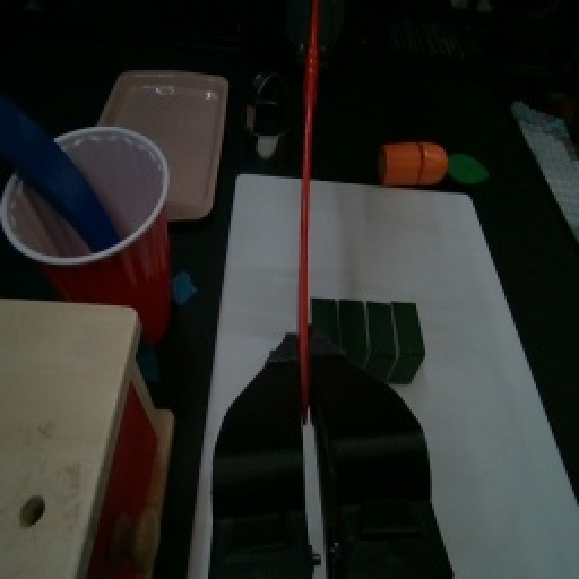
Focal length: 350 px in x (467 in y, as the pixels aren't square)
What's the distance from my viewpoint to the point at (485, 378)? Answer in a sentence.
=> The point at (485, 378) appears at a camera distance of 27.9 cm.
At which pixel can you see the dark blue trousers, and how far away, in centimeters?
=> I don't see any dark blue trousers in this image.
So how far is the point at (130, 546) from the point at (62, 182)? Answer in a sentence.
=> The real-world distance between the point at (130, 546) and the point at (62, 182) is approximately 16.3 cm.
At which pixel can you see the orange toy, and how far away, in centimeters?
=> (410, 161), 36.7 cm
